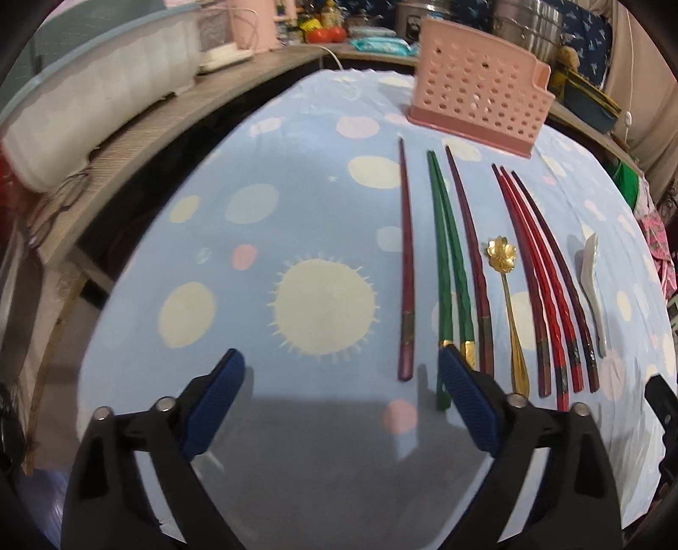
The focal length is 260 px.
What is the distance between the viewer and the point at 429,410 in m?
0.121

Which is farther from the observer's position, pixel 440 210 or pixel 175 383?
pixel 440 210

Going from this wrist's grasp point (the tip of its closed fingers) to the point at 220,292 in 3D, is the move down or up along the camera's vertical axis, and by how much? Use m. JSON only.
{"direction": "up", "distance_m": 0.023}

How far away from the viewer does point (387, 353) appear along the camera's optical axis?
0.457 feet

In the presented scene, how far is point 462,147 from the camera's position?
9.88 inches

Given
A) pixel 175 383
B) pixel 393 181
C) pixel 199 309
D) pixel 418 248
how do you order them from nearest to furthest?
1. pixel 175 383
2. pixel 199 309
3. pixel 418 248
4. pixel 393 181

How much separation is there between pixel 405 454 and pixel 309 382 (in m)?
0.066

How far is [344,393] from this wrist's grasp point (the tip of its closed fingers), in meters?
0.029

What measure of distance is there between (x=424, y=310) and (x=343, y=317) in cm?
5.0

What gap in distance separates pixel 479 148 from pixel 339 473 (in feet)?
1.120

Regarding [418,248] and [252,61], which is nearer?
[418,248]

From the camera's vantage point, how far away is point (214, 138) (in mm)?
336

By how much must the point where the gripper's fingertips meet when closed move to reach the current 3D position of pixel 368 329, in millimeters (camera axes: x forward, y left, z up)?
(16, -17, 3)

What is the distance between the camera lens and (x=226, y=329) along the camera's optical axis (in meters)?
0.146

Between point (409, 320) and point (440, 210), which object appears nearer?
point (409, 320)

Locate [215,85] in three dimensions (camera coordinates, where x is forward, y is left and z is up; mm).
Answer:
(312, 206, 315)

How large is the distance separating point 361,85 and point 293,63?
0.543 feet

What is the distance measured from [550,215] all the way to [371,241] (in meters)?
0.201

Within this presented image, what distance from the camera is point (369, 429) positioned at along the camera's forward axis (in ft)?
0.386

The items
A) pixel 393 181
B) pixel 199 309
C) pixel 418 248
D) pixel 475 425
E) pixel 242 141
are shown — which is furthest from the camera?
pixel 242 141

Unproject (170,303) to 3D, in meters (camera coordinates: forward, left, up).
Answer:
(0.154, 0.118, -0.021)

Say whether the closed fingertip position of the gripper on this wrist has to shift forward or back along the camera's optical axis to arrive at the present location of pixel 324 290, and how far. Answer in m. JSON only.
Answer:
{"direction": "forward", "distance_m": 0.029}

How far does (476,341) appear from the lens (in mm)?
141

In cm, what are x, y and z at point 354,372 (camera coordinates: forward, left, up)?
(13.4, -0.8, -5.3)

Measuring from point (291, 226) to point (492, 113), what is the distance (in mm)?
279

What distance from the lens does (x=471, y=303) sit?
155 millimetres

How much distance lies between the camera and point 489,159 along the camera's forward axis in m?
0.244
